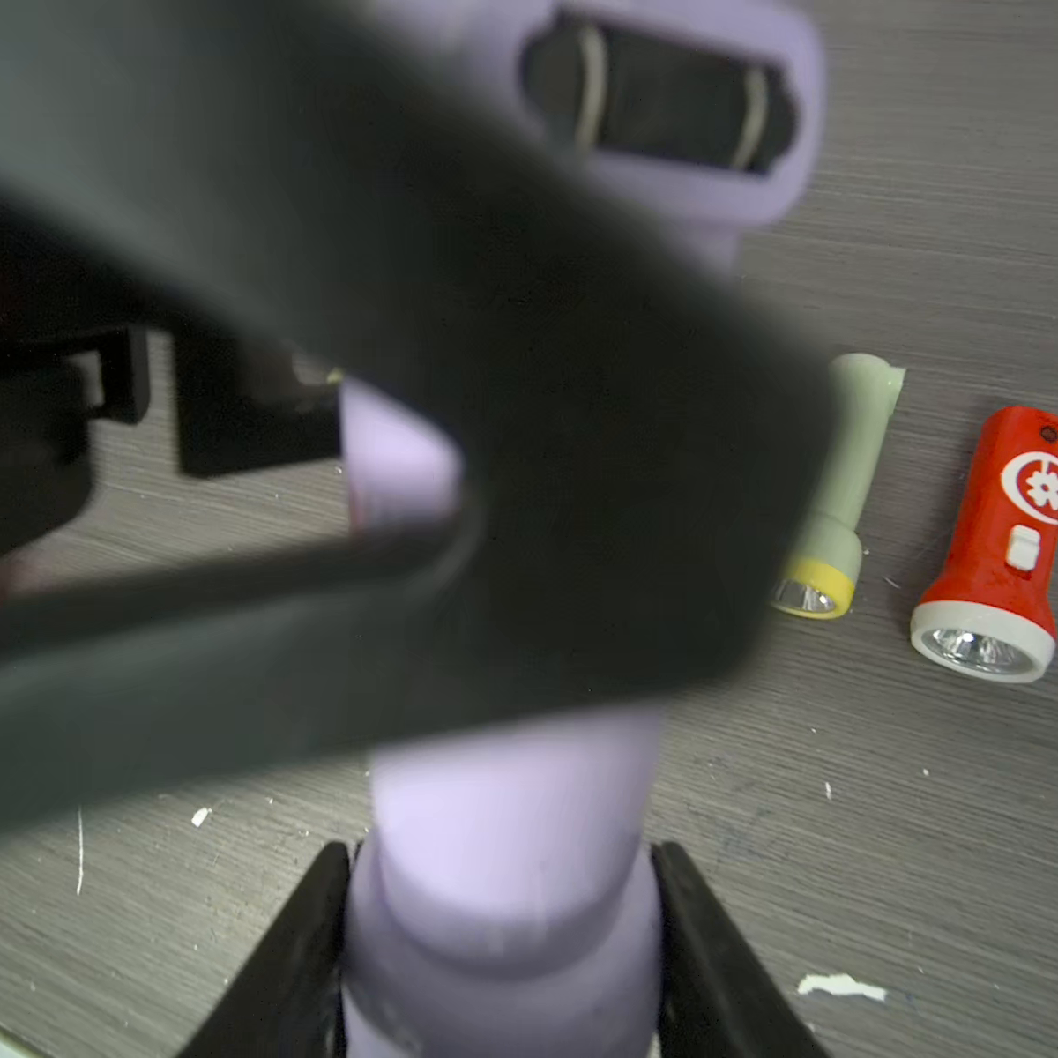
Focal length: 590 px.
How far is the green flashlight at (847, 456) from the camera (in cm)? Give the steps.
True size ≈ 12.2 cm
Opposite edges: (807, 617), (873, 355)
Size in pixels = √((873 - 807)² + (617 - 355)²) = 270 px
Distance = focal length × true size / size in pixels = 590 × 12.2 / 270 = 26.7 cm
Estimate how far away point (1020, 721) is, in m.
0.259
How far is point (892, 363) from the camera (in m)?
0.315
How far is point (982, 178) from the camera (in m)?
0.336
